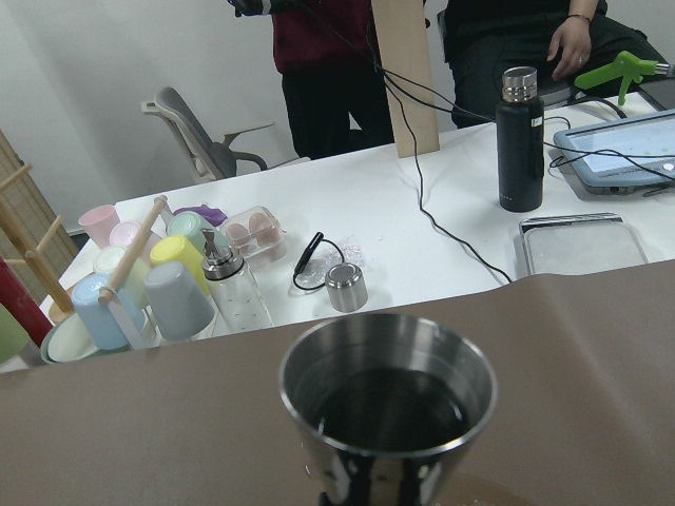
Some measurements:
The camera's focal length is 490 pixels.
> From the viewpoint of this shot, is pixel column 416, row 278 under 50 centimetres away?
nope
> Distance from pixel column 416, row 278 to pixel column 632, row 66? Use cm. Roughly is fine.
67 centimetres
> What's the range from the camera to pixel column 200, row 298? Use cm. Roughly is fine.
64 centimetres
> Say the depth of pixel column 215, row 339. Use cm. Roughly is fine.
58 centimetres
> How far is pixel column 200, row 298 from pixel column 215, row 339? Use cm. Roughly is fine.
8 centimetres
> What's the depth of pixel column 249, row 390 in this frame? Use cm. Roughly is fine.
51 centimetres
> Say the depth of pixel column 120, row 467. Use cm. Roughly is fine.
46 centimetres
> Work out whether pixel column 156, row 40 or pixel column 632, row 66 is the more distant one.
pixel column 156, row 40
